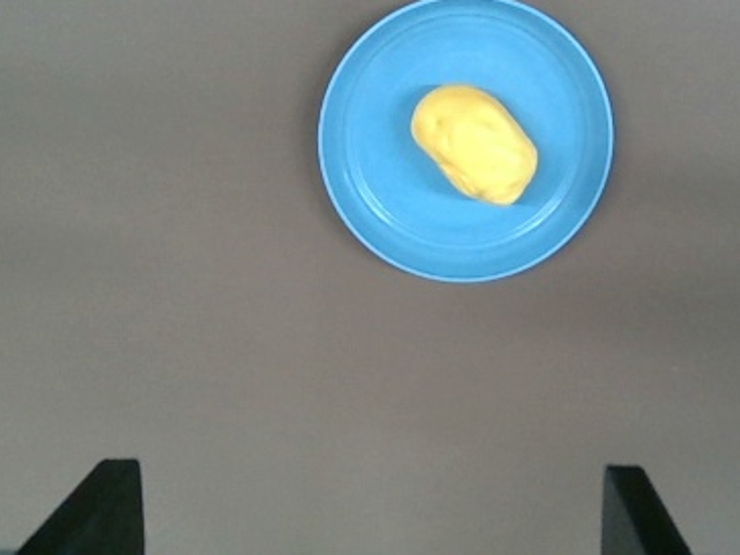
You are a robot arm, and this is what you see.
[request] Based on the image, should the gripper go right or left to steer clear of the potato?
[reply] left
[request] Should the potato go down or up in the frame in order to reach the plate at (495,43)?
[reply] up
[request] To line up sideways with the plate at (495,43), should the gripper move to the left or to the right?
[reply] right
